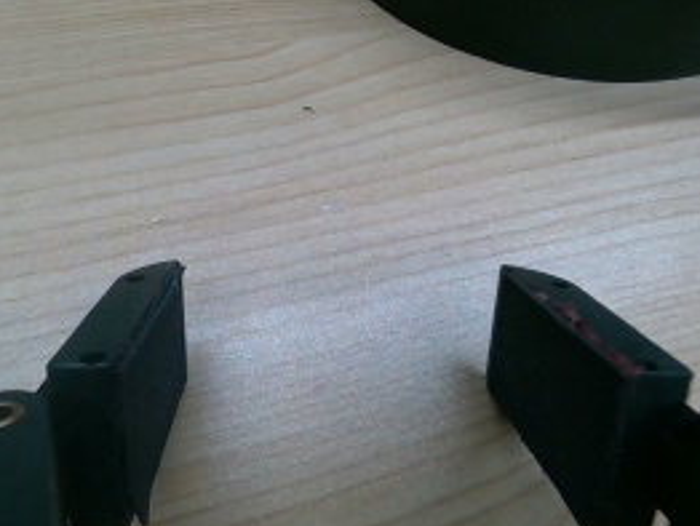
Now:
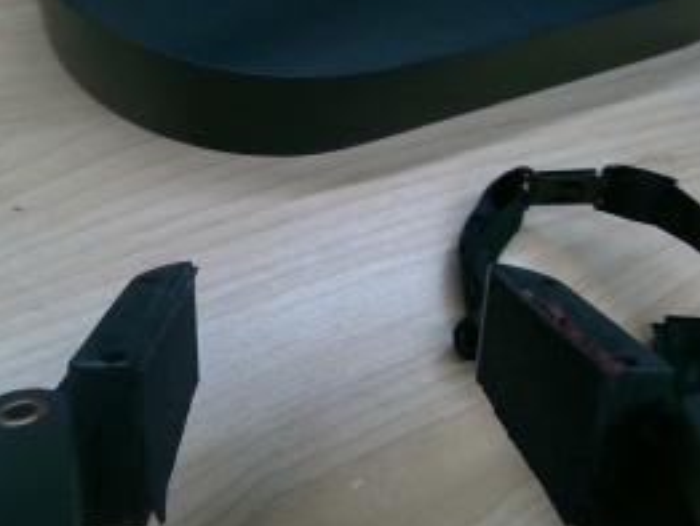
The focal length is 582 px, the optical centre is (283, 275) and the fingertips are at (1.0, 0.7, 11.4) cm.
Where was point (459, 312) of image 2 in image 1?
out of view
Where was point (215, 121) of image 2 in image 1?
[516, 38]
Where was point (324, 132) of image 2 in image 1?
[647, 58]
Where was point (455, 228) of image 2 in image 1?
out of view
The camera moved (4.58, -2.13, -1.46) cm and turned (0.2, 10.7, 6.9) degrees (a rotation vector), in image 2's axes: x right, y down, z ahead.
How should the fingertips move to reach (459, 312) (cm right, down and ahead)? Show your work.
Match in image 1: out of view, so can't triangulate
Estimated depth ≈ 15.3 cm
Right of the camera = (x − centre x) × depth / focal length = (459 − 283) × 15.3 / 582 = 4.6 cm
Down from the camera = (y − centre y) × depth / focal length = (312 − 275) × 15.3 / 582 = 1.0 cm
From the fingertips = (right, down, depth) − fingertips = (4.6, 1.0, 15.3) − (1.0, 0.7, 11.4) = (3.6, 0.3, 3.9) cm
Between the fingers? no
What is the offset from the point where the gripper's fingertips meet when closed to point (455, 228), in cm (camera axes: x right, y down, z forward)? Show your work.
Match in image 1: out of view, so can't triangulate
Estimated depth ≈ 16.7 cm
Right of the camera = (x − centre x) × depth / focal length = (455 − 283) × 16.7 / 582 = 4.9 cm
Down from the camera = (y − centre y) × depth / focal length = (228 − 275) × 16.7 / 582 = -1.3 cm
From the fingertips = (right, down, depth) − fingertips = (4.9, -1.3, 16.7) − (1.0, 0.7, 11.4) = (3.9, -2.0, 5.3) cm
Between the fingers? no
